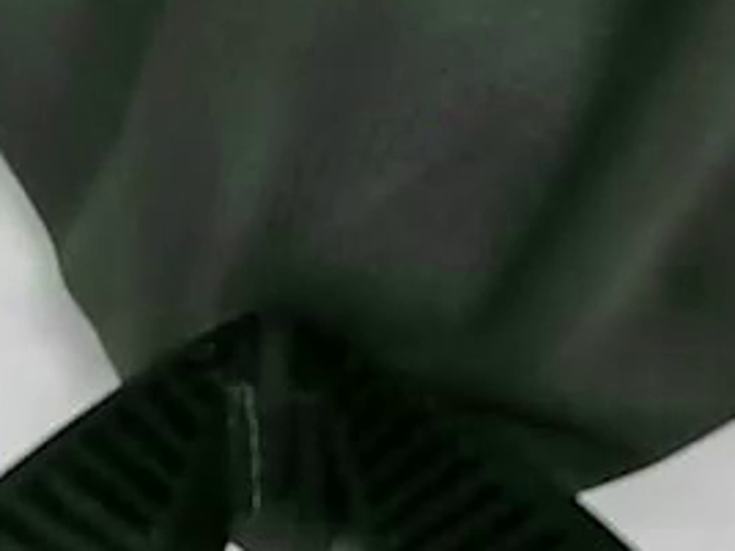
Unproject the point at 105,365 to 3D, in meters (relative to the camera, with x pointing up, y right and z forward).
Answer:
(-0.011, -0.031, 0.146)

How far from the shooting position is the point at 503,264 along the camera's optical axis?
0.445 feet

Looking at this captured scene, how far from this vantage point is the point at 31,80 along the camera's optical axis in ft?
0.42

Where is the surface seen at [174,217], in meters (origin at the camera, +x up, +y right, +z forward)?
(0.006, -0.021, 0.132)

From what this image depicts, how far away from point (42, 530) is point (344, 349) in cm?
3.8

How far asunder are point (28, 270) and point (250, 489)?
0.04 meters

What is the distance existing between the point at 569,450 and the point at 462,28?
0.05 meters

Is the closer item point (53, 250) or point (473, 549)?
point (473, 549)

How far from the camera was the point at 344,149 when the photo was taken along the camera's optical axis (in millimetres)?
129

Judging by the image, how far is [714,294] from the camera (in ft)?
0.45

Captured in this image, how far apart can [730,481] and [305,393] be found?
0.201 feet

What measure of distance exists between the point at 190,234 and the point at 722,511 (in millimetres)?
74

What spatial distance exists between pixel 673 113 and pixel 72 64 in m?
0.06

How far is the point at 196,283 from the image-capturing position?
13.5 centimetres

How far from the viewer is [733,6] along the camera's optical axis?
0.408 ft

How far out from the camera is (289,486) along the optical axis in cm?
12.4

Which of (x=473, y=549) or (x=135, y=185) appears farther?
(x=135, y=185)

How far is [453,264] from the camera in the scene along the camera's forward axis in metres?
0.14

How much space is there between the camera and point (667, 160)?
130 mm

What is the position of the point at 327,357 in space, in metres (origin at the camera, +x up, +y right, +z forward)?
(-0.008, -0.004, 0.125)
